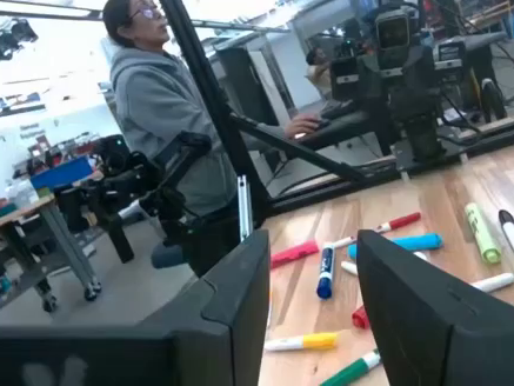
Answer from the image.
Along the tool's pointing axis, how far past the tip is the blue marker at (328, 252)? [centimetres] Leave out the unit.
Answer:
37
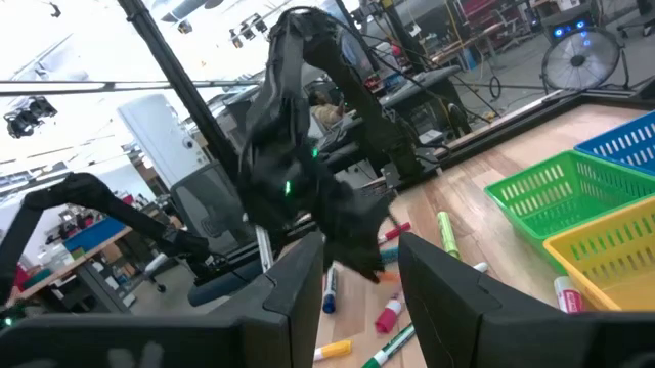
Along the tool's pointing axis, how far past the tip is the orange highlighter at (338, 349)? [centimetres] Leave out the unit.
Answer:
19
